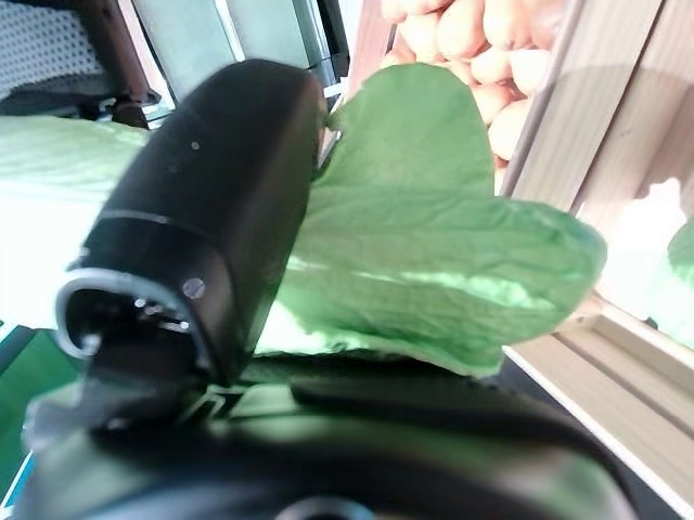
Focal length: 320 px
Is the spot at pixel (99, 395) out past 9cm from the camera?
No.
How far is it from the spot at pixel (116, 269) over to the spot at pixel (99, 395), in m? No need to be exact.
0.02m.
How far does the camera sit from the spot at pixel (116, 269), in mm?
48mm.
